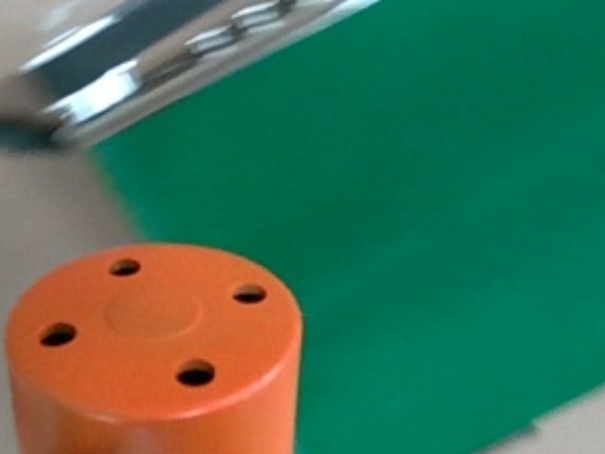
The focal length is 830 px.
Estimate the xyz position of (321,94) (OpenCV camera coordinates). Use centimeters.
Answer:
(0.5, -3.5, 21.8)

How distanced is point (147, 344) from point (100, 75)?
0.111 m

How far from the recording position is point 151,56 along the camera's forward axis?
0.691 feet

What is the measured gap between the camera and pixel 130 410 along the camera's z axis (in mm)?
106

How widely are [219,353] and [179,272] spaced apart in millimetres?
21

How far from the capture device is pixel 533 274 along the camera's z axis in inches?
9.91

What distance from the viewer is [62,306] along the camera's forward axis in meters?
0.123

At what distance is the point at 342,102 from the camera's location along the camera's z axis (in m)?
0.220

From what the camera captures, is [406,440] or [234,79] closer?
[234,79]

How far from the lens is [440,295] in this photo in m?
0.249

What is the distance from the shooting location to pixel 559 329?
0.261 meters

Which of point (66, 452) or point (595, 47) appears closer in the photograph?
point (66, 452)

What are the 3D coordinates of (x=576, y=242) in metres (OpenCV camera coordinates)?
(0.079, 0.005, 0.250)

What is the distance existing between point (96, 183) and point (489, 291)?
137 mm

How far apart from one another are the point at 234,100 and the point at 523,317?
11.2 centimetres

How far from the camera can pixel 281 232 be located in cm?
23.2

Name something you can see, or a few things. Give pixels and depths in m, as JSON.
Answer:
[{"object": "orange cylinder", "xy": [156, 431], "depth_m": 0.106}]
